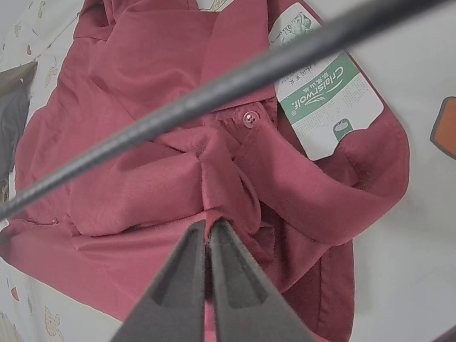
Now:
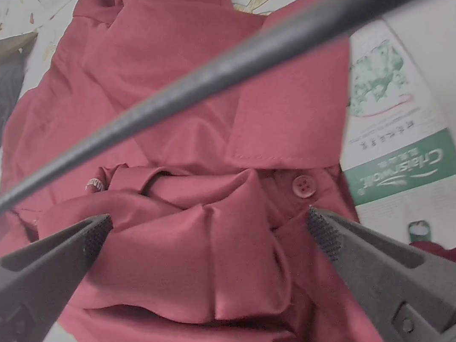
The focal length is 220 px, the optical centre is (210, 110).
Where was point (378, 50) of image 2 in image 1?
[295, 19]
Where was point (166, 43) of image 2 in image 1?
[151, 41]
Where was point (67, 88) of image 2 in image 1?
[74, 99]
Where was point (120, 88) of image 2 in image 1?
[121, 80]
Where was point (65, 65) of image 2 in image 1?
[71, 80]
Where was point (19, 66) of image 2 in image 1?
[23, 94]
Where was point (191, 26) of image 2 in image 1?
[166, 26]
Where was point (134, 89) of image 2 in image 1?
[132, 79]
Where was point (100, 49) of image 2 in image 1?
[103, 55]
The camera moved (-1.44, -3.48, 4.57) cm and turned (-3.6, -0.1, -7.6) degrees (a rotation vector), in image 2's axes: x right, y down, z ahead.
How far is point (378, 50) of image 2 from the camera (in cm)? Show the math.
In image 1: (295, 19)
Lens distortion: too large to triangulate
Depth by eye ≈ 8.6 cm
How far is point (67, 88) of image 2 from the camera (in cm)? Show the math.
In image 1: (74, 99)
Lens distortion: too large to triangulate
Depth by eye ≈ 26.5 cm
